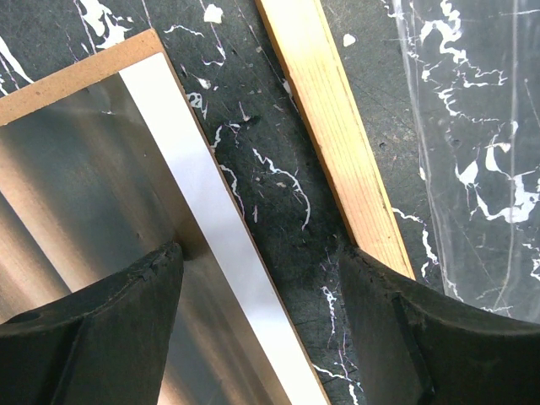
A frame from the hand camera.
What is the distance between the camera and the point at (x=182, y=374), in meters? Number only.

0.173

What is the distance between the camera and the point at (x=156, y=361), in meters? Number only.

0.114

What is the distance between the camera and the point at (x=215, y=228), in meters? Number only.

0.149

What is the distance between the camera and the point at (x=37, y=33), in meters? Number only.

0.125

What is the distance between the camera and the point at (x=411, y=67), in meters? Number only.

0.135

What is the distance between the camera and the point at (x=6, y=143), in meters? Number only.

0.133

